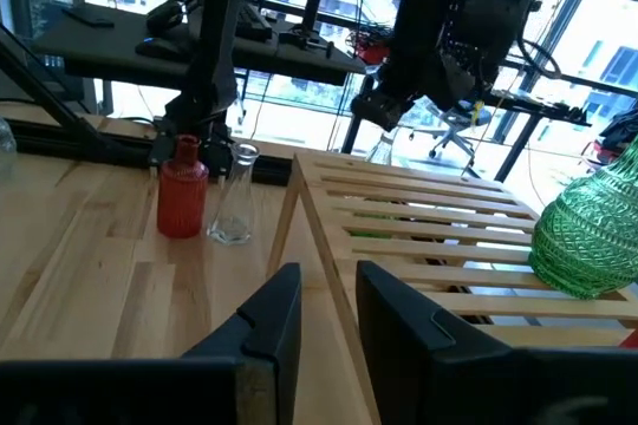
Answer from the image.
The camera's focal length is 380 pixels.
**Question:** Would it be false to say the red vase at (x=184, y=172) is to the right of the green vase at (x=599, y=228) from the camera's view?
**Answer:** Yes

**Question:** To swap the green vase at (x=599, y=228) and the red vase at (x=184, y=172), which way should someone at the camera slide the green vase at (x=599, y=228), right or left?
**Answer:** Left

**Question:** Moving straight from the camera at a steady speed, which of the red vase at (x=184, y=172) or the green vase at (x=599, y=228) would be reached later?
**Answer:** The red vase

